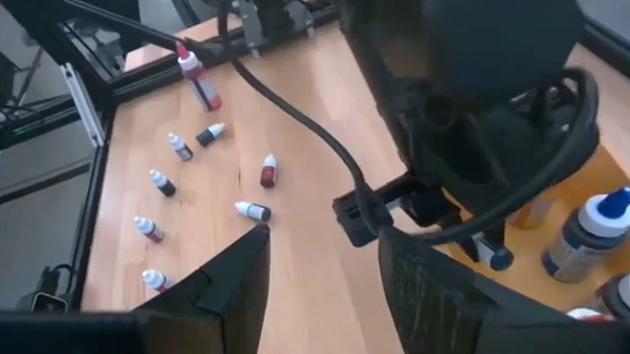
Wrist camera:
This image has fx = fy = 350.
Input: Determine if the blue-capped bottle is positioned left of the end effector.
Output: no
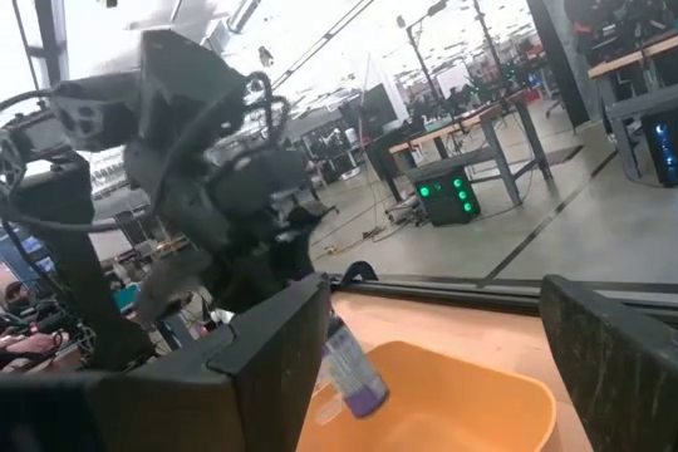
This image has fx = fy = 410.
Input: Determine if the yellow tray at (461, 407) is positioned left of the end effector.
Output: no
